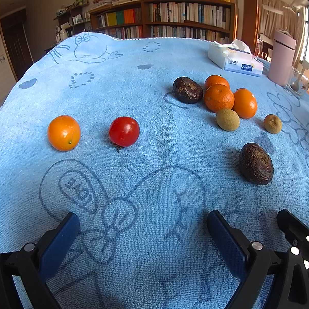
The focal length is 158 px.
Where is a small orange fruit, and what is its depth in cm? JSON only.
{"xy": [64, 133], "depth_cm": 13.6}
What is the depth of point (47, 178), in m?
0.132
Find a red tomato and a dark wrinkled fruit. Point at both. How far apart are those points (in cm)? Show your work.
Red tomato: pixel (124, 131), depth ≈ 13.4 cm
Dark wrinkled fruit: pixel (256, 163), depth ≈ 10.7 cm
Offset in the image plane ≈ 11.5 cm
Depth offset = 13.4 − 10.7 = 2.7 cm
Total distance = √(offset in the image plane² + depth offset²) = √(11.5² + 2.7²) = 11.8 cm
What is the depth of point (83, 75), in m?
0.250
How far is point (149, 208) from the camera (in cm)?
11.4
